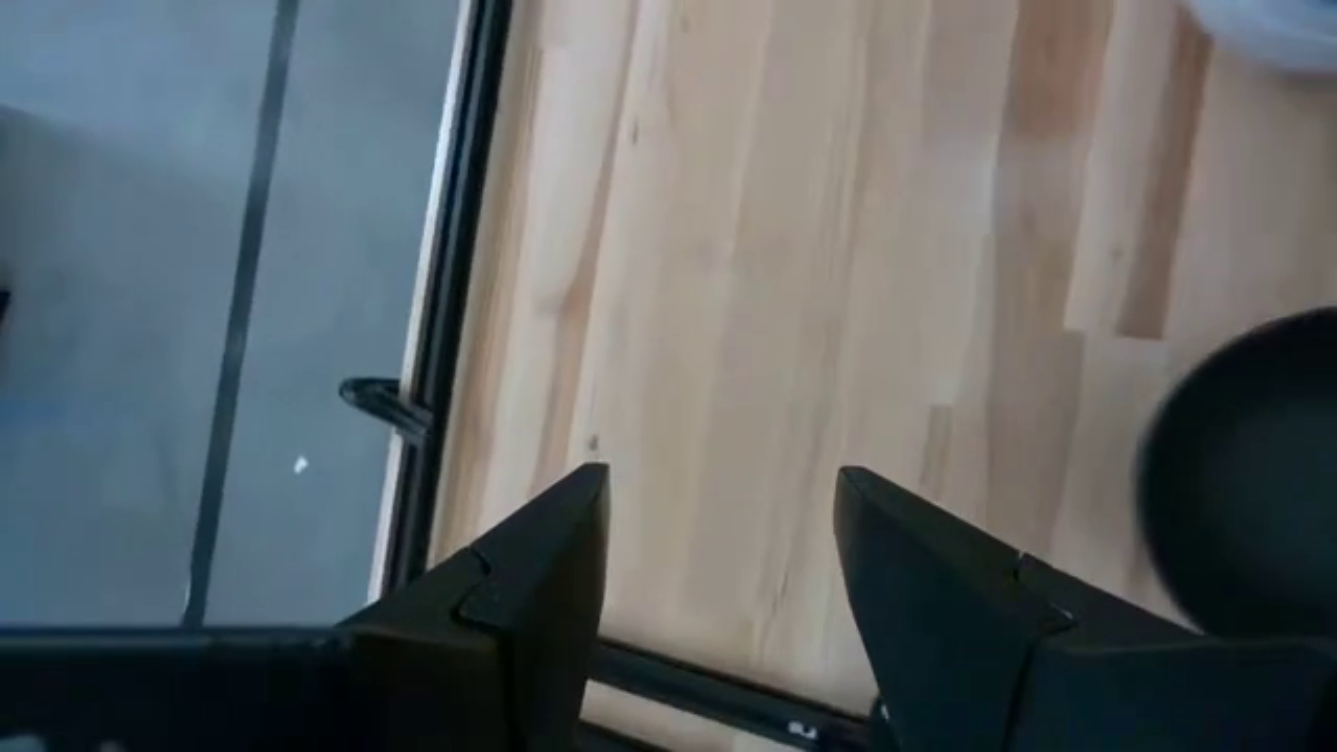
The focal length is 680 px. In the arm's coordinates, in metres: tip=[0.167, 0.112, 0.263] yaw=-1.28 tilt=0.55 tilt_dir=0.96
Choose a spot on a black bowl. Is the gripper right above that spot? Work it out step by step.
Black bowl: pixel (1237, 462)
Spot straight below the gripper: (874, 452)
Gap right in the picture: about 0.156 m
Gap up in the picture: about -0.003 m
Picture right, in the arm's axes = (cos(yaw), sin(yaw)) = (cos(-1.28), sin(-1.28)) = (0.287, -0.958)
Picture up, in the arm's axes = (-sin(yaw), cos(yaw)) = (0.958, 0.287)
Move = gap right * picture right + gap up * picture up = 0.156 * (0.287, -0.958) + (-0.003) * (0.958, 0.287) = (0.042, -0.150) m
New position = tip + move = (0.167, 0.112) + (0.042, -0.150) = (0.209, -0.038) m
Length of the move = sqrt(0.042^2 + (-0.150)^2) = 0.156 m
Lined up (within 0.02 m)? 0.156 >= 0.02, so no
